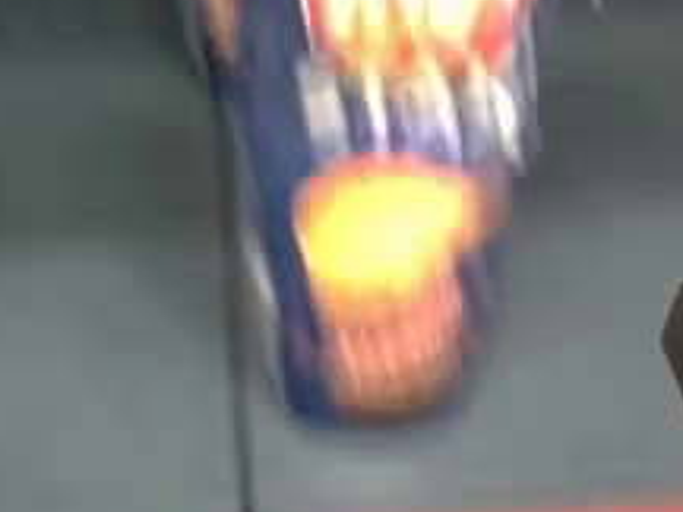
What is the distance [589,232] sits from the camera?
41.8cm

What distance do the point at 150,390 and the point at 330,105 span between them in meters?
0.138

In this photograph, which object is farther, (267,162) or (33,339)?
(33,339)

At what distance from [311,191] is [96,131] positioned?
21.2 cm

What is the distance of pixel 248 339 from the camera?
1.244ft

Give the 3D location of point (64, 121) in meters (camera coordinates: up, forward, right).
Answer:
(0.063, 0.477, -0.131)

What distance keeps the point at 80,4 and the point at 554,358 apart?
291 millimetres

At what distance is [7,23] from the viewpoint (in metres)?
0.505

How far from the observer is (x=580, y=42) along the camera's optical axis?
0.528 metres

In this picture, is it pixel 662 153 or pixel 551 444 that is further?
pixel 662 153

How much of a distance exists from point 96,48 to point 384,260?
0.275 m

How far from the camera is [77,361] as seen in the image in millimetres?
366

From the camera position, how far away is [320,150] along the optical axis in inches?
11.12

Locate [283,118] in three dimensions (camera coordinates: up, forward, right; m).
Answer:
(0.036, 0.280, -0.017)

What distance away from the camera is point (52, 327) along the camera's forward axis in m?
0.379

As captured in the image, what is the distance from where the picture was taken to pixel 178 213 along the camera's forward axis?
1.412ft

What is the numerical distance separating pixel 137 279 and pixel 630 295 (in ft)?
0.603

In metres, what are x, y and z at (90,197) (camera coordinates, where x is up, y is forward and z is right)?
(0.025, 0.436, -0.109)

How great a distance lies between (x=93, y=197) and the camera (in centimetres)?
43.6

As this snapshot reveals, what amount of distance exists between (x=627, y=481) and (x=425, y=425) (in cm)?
6.5
